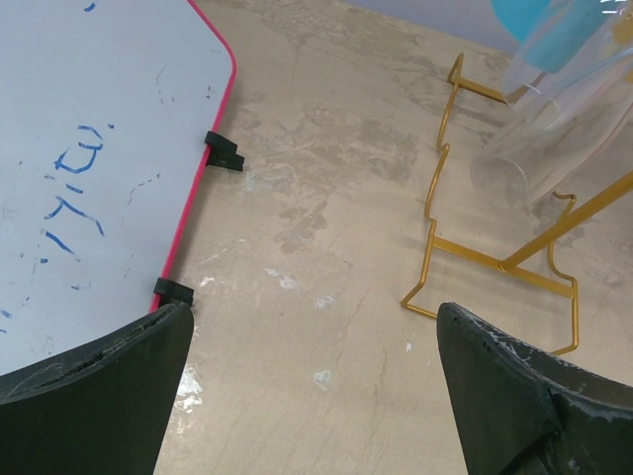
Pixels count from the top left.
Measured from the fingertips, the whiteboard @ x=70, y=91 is 263 millimeters away.
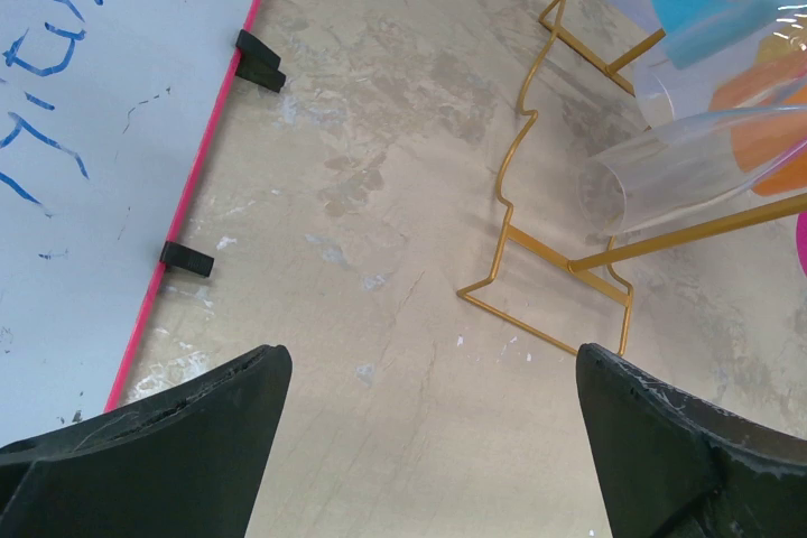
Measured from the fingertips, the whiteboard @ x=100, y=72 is 221 millimeters away.
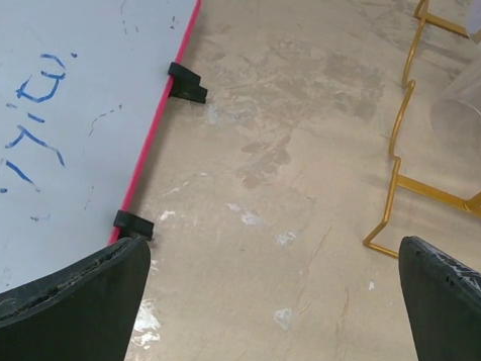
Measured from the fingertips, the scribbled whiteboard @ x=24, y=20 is 259 millimeters away.
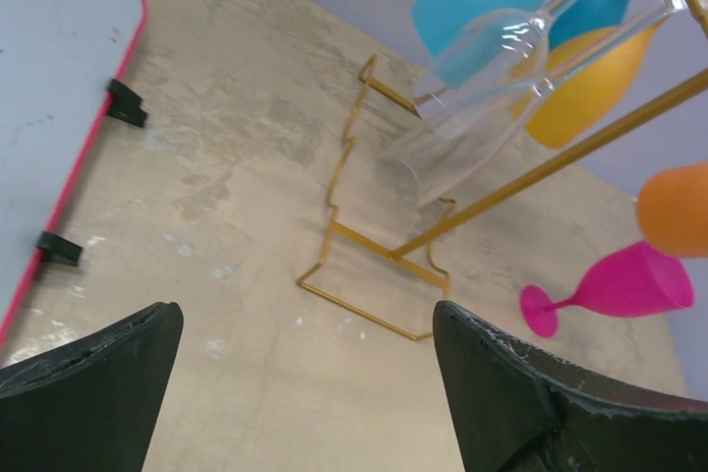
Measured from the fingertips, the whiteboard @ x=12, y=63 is 281 millimeters away.
